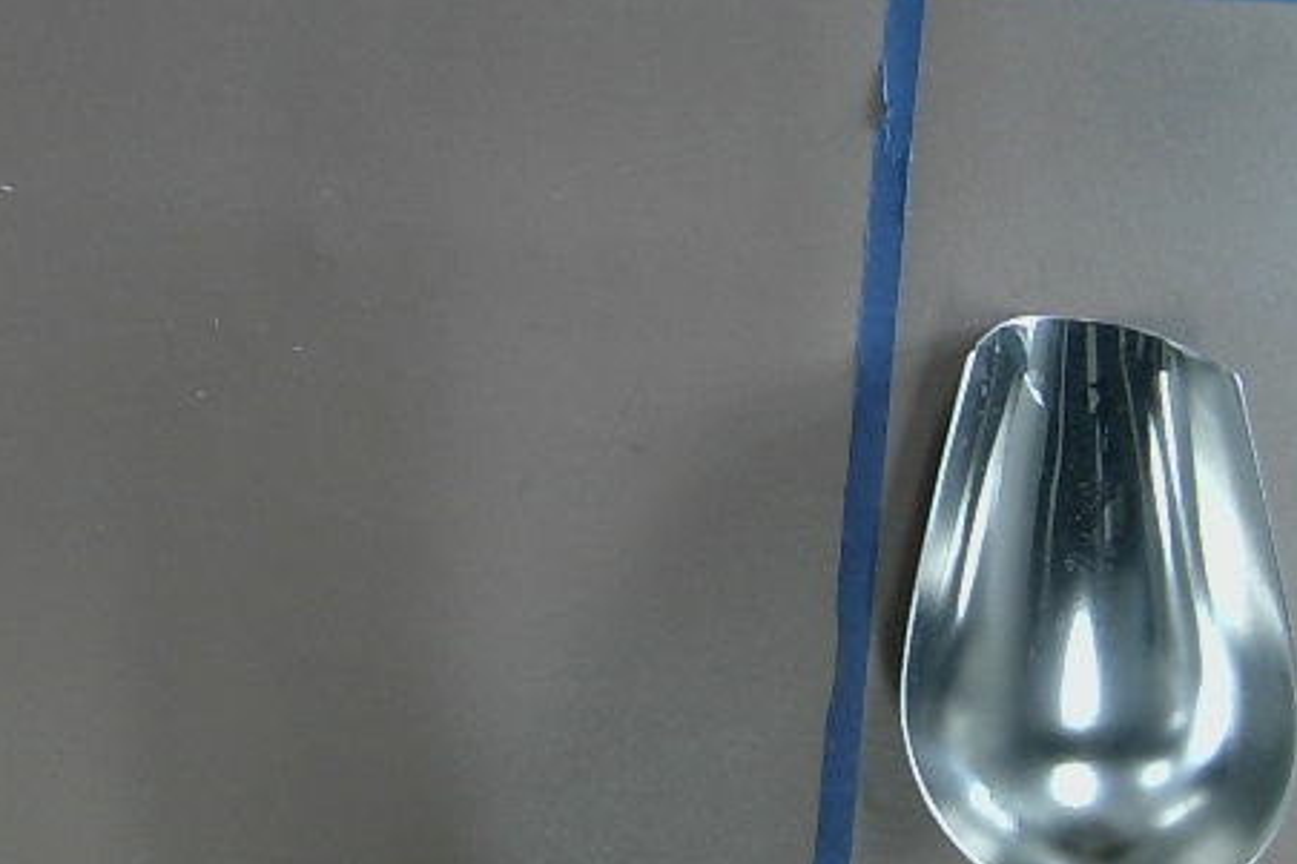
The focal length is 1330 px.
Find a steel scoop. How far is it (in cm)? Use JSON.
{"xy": [1100, 701], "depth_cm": 34.2}
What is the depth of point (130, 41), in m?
0.361
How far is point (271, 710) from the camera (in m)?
0.367
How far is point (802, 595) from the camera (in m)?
0.362
